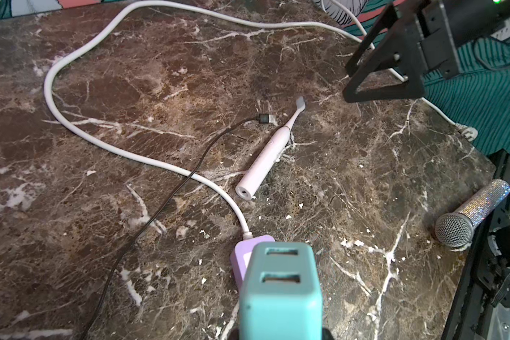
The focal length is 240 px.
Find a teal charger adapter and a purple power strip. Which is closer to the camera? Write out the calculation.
Teal charger adapter: pixel (280, 321), depth ≈ 7.1 cm
Purple power strip: pixel (241, 253), depth ≈ 26.3 cm
Comparison: 7.1 < 26.3
Closer to the camera: teal charger adapter
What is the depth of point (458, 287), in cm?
38.6
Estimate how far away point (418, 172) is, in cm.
47.2
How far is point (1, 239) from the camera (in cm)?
23.0
